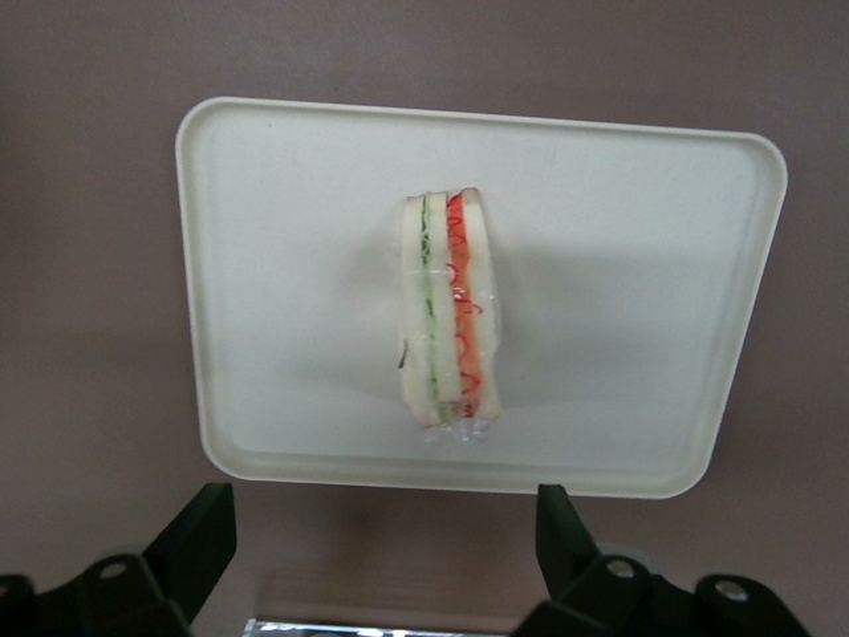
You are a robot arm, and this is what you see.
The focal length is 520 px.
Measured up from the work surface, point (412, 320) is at 54 millimeters.
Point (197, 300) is 0 millimeters above the work surface.
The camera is 336 millimeters above the work surface.
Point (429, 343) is 60 millimeters above the work surface.
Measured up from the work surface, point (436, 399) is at 65 millimeters.
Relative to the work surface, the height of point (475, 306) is 52 millimeters.
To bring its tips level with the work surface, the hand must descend 199 millimeters.
